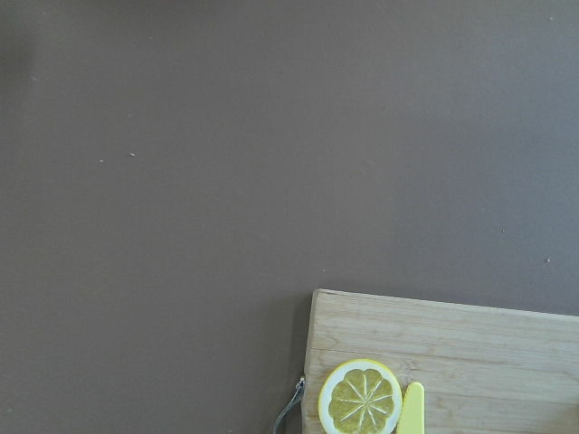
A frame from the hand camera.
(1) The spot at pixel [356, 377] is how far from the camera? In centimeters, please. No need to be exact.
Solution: About 29cm.
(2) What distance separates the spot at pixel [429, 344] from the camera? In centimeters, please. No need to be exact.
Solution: About 30cm.
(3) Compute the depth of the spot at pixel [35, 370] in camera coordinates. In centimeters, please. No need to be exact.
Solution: About 28cm.
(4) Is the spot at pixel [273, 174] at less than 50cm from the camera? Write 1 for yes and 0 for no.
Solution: 1
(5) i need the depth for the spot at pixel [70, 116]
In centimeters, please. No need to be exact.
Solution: About 31cm.
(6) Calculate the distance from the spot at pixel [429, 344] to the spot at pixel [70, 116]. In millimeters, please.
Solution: About 308mm.
